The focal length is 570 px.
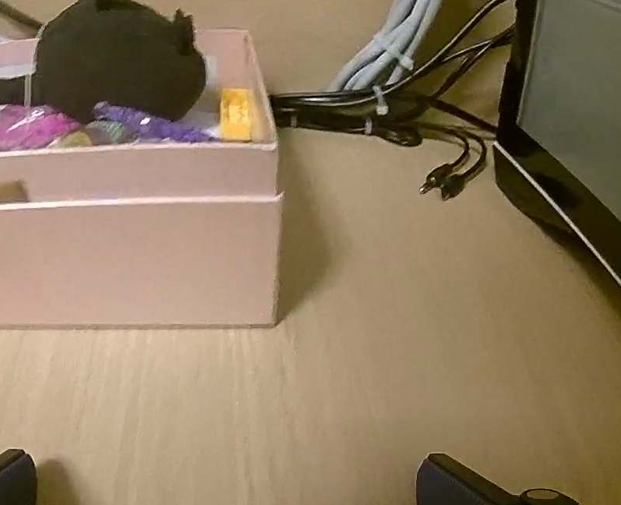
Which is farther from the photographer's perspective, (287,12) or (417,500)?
(287,12)

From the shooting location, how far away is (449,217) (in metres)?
0.296

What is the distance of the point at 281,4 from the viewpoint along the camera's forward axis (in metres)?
0.355

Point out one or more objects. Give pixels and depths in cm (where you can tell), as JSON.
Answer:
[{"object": "pink cardboard box", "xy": [31, 261], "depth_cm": 16.8}, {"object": "black plush toy", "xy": [116, 58]}]

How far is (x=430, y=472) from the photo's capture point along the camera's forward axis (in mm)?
126

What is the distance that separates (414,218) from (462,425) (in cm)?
13.6

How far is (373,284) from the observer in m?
0.237

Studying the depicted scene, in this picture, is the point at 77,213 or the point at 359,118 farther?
the point at 359,118

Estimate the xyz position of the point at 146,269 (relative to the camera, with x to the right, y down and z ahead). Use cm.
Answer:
(-5.1, 0.5, 17.6)

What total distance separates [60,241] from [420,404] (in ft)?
0.407

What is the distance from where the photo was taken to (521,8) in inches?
11.47

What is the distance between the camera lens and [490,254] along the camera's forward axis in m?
0.270

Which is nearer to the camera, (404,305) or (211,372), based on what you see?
(211,372)

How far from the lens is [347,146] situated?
365 millimetres

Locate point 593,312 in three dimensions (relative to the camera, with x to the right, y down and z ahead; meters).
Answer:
(0.129, 0.023, 0.240)

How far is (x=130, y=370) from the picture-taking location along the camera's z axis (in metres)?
0.178

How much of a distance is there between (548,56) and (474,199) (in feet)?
0.300

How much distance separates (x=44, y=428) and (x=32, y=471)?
3.9cm
